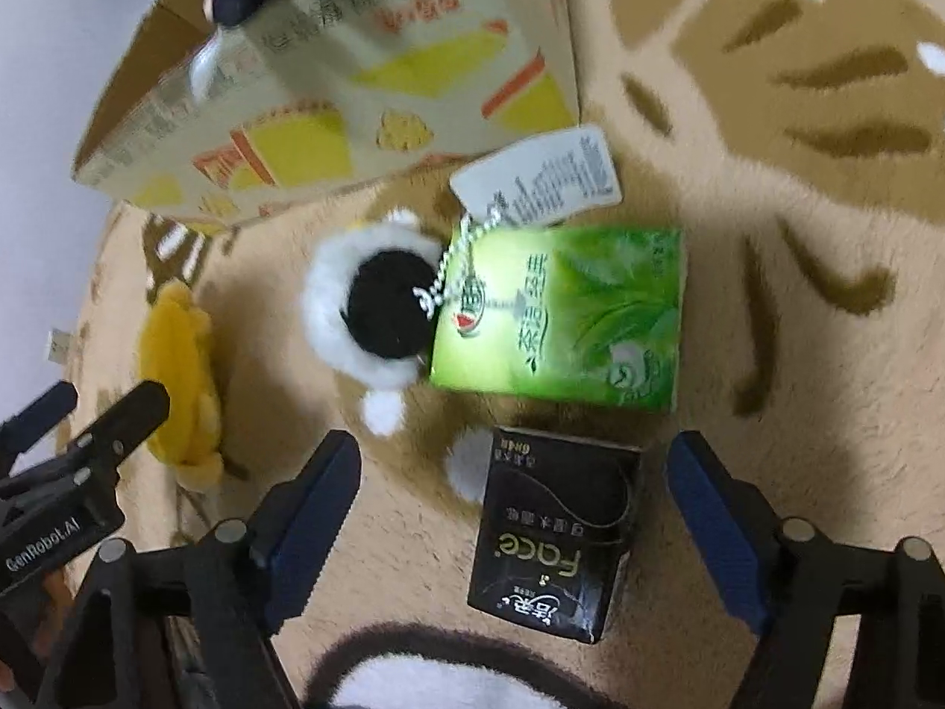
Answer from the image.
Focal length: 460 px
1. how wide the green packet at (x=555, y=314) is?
69 mm
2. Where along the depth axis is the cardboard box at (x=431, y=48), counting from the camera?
121 mm
